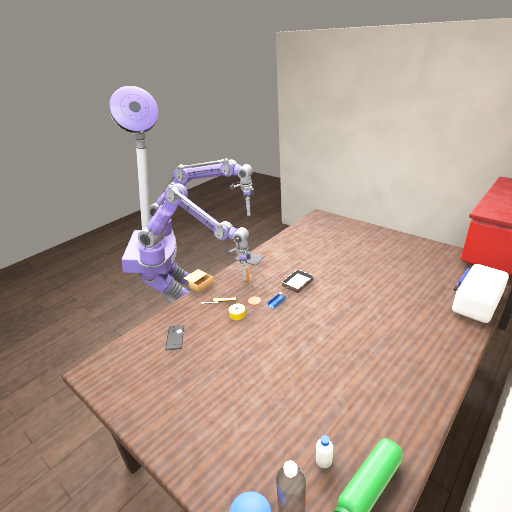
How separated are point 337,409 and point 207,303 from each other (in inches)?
33.69

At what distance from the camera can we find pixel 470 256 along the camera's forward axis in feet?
6.636

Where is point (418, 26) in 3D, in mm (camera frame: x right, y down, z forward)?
(1133, -1600, 2594)

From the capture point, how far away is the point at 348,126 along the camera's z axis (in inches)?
128.23

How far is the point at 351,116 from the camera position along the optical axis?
3.199m

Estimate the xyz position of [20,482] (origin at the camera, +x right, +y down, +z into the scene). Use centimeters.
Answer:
(-124.3, 119.5, 196.3)

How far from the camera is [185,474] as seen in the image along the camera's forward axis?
3.940ft

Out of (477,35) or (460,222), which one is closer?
(477,35)

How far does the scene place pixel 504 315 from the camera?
2139 mm

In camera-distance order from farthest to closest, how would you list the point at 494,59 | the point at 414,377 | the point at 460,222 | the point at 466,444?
the point at 460,222, the point at 494,59, the point at 466,444, the point at 414,377

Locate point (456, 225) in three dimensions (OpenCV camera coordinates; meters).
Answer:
(1.630, -0.248, 3.025)

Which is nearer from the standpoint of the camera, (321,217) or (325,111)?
(321,217)

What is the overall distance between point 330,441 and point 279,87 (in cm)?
322.2

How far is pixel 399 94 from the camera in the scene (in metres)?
2.870

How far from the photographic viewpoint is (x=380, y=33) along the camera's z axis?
276.9 cm

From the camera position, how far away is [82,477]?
196.4 centimetres

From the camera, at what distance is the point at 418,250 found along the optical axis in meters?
2.241

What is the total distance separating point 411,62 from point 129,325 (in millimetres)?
2923

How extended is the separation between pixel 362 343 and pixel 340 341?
94 mm

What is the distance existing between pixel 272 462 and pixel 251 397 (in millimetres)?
263

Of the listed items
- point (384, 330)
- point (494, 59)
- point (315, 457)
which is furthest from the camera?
point (494, 59)

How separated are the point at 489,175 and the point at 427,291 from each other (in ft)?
4.543
